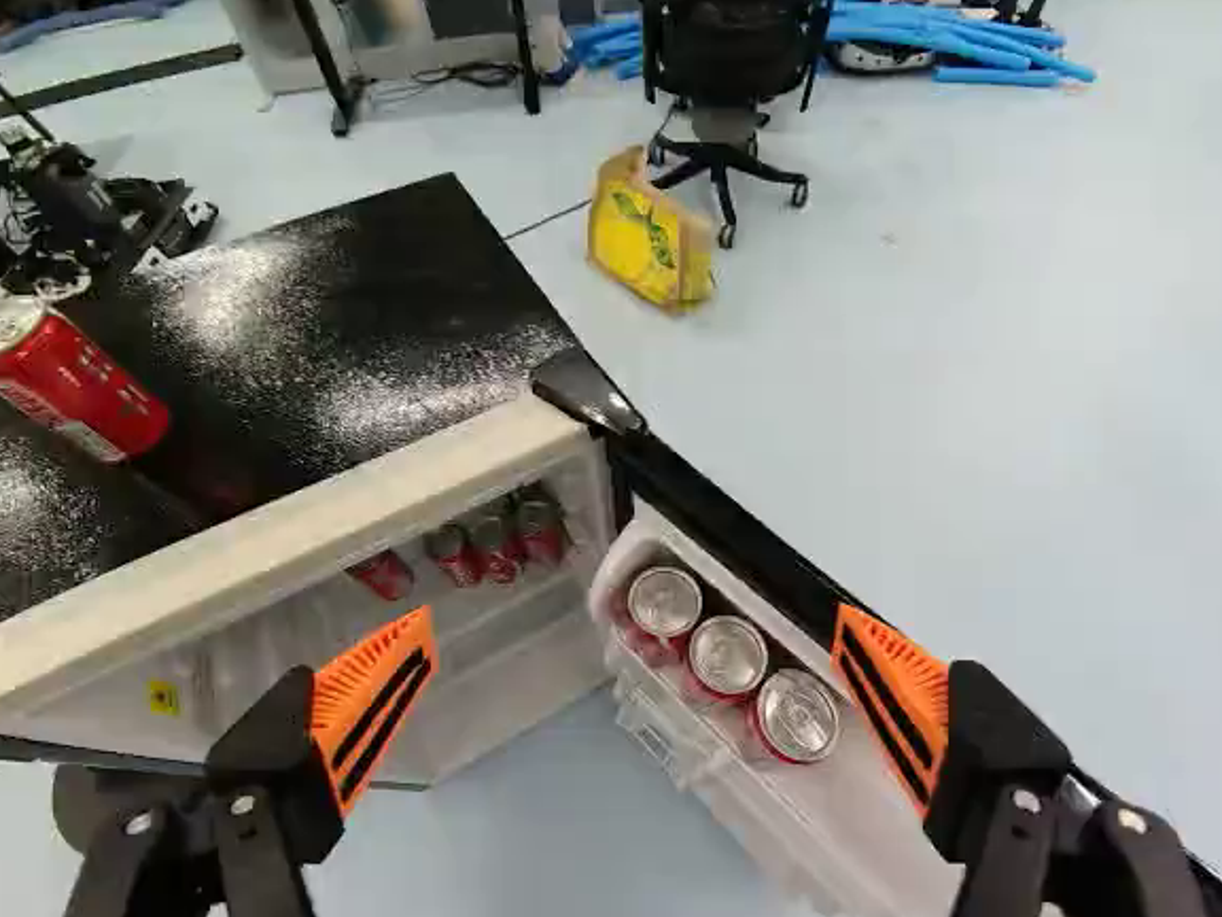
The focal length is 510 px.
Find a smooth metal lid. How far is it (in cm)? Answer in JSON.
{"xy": [794, 707], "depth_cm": 32.3}
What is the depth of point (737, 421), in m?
1.391
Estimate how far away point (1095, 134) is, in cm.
214.3
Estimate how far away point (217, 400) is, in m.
0.379
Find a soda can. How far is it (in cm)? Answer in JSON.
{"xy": [539, 527], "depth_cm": 64.2}
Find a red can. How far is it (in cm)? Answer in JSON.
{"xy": [73, 402], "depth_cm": 30.5}
